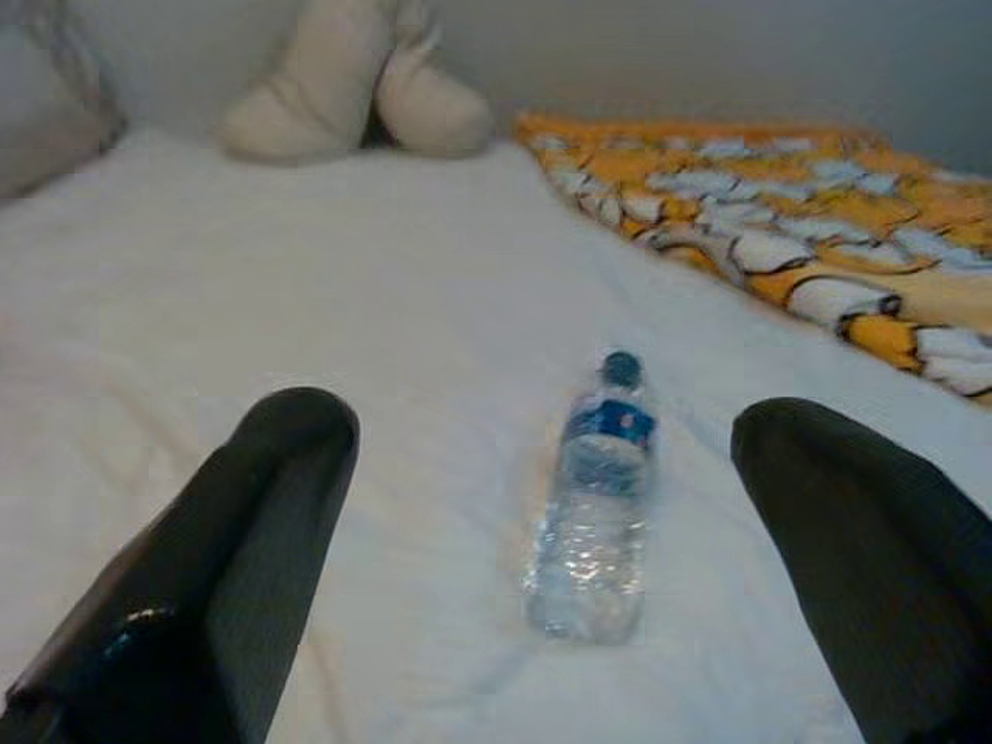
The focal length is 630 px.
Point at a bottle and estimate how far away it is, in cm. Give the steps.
Location: (592, 495)
Endpoints: (547, 490), (646, 500)
Apparent span = √((646 − 547)² + (500 − 490)²) = 100 px
Actual span ≈ 6.1 cm
Distance from the camera = focal length × actual span / apparent span = 630 × 6.1 / 100 = 38.4 cm
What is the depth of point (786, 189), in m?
0.981
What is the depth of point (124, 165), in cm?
102.2
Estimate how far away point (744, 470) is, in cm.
10.5
